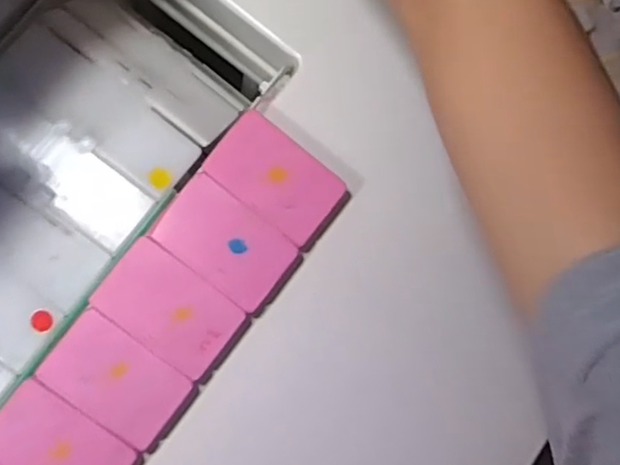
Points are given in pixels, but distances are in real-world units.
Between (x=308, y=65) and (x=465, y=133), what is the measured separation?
0.518 feet

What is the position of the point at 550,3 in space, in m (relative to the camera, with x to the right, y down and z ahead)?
(0.088, -0.083, 0.226)

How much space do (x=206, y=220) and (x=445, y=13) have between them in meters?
0.163

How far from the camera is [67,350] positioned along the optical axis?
1.025 feet

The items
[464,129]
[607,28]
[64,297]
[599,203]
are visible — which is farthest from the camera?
[607,28]

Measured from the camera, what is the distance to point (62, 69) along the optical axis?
0.336m

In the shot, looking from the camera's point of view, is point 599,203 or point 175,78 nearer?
point 599,203

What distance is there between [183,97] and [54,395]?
17.4cm

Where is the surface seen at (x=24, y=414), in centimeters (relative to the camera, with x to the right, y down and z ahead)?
(-14.1, 9.0, 30.5)

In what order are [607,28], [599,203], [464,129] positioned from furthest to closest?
[607,28] > [464,129] > [599,203]

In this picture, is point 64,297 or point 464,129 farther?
point 64,297

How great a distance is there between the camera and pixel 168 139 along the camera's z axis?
34.2 centimetres

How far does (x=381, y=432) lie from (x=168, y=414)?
0.122m

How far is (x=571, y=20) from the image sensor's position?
9.06 inches

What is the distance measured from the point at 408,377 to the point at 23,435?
20.4 centimetres

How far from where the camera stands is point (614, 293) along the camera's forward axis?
0.621ft

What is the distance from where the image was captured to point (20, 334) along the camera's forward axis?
12.54 inches

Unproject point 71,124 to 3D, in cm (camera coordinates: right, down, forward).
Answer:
(-12.9, -5.8, 33.4)

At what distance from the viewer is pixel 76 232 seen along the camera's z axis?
326mm

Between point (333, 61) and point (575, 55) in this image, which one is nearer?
point (575, 55)

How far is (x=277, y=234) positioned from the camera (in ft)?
1.102

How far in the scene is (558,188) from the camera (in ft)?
0.696
